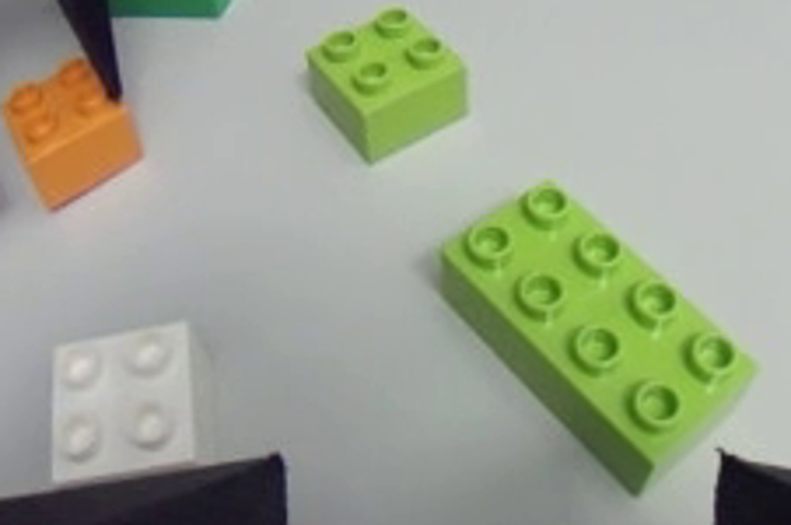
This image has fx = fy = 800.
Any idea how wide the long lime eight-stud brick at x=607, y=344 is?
approx. 3 cm
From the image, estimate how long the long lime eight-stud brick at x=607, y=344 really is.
approx. 6 cm
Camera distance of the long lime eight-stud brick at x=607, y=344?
approx. 15 cm
